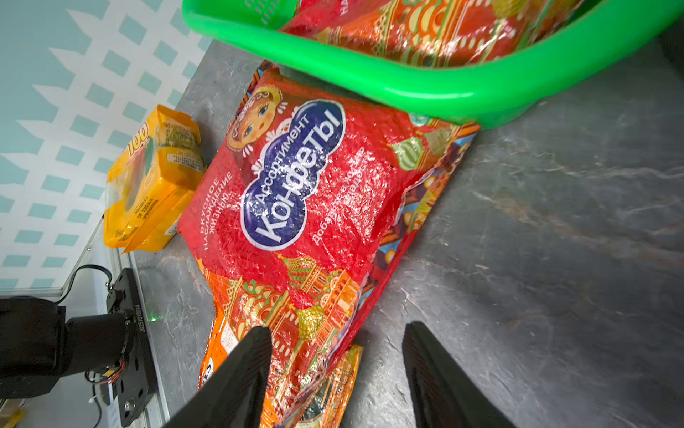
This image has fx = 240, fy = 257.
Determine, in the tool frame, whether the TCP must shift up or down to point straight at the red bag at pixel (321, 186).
Up
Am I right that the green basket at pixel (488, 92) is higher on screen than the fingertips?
Yes
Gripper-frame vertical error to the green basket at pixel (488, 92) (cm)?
8.4 cm up
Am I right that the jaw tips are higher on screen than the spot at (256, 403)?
Yes
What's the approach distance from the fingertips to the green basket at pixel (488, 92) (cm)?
Around 3.2 cm
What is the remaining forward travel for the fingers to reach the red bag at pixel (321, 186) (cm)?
Around 9.3 cm
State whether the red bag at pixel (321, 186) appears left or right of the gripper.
Left
